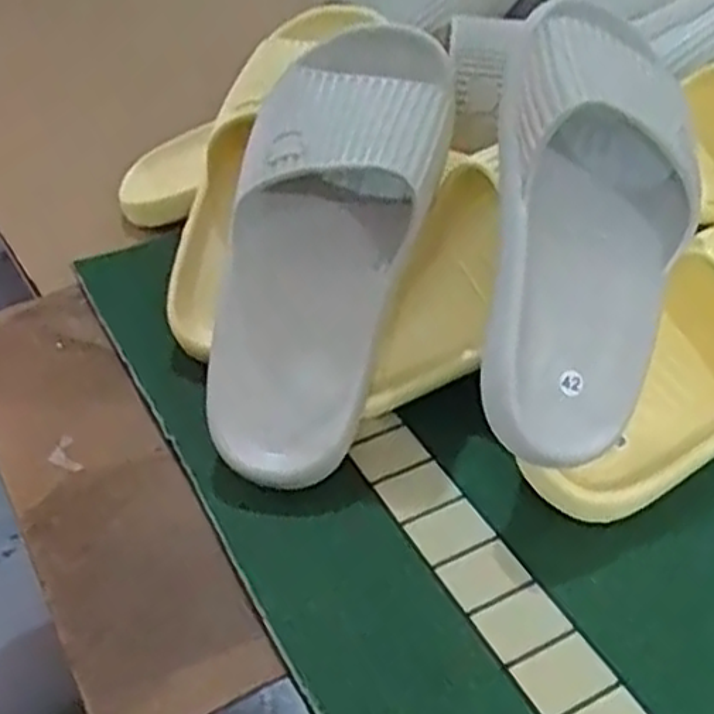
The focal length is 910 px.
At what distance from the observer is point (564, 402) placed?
0.44 metres

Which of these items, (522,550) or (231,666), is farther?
(522,550)

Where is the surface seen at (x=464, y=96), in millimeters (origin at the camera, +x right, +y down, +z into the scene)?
(70, -170, 600)

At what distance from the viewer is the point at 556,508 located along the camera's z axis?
465mm

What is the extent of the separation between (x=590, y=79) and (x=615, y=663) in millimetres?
273

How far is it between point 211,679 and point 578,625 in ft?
0.56

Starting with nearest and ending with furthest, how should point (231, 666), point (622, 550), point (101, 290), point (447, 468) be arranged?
point (231, 666)
point (622, 550)
point (447, 468)
point (101, 290)

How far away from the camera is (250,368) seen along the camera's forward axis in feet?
1.58

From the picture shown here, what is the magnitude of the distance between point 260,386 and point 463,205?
152 millimetres

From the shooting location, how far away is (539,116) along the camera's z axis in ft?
1.47

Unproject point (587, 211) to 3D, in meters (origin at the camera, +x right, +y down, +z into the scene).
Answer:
(0.114, -0.072, 0.454)

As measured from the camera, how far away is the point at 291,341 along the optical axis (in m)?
0.48

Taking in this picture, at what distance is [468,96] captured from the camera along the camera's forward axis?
1.957ft

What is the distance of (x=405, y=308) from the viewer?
1.716 feet

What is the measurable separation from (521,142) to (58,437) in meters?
0.31

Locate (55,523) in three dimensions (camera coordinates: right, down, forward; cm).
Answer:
(-15.9, 8.8, 47.9)

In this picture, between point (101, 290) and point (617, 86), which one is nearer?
point (617, 86)

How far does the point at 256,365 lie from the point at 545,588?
0.18 metres

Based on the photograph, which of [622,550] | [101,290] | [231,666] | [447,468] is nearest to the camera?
[231,666]

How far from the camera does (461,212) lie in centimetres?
51.5

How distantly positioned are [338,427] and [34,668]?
0.33 metres

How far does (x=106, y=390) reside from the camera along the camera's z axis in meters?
0.54

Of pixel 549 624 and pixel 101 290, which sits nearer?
pixel 549 624
